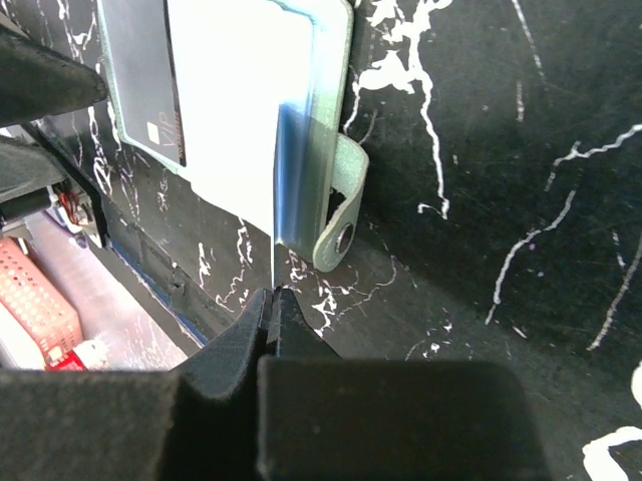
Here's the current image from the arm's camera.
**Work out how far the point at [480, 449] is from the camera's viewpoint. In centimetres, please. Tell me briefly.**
Around 3.0 cm.

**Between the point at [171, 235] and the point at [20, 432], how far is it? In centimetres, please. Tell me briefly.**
Estimated: 28.2 cm.

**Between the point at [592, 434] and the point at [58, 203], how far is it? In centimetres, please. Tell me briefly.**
About 46.8 cm apart.

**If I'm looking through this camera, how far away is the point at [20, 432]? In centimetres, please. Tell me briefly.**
It's roughly 2.9 cm from the lens.

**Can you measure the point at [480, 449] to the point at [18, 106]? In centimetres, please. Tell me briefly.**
approx 23.7 cm

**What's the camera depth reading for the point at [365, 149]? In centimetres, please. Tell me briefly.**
The point at [365, 149] sits about 15.0 cm away.

